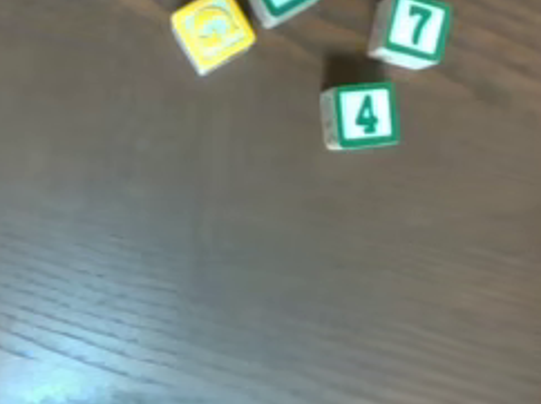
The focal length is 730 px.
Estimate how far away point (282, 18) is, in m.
0.369
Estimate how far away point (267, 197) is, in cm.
37.4
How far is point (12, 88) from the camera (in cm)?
36.2
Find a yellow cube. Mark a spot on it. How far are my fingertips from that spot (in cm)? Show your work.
Where the fingertips would meet: pixel (246, 402), depth ≈ 9.5 cm
Yellow cube: pixel (215, 36), depth ≈ 34.3 cm
Forward = object depth − fingertip depth = 34.3 − 9.5 = 24.8 cm
Right of the fingertips ≈ -1.7 cm
Down from the fingertips ≈ -8.5 cm
Straight-line distance = √(forward² + right² + down²) = √(24.8² + (-1.7)² + (-8.5)²) = 26.3 cm
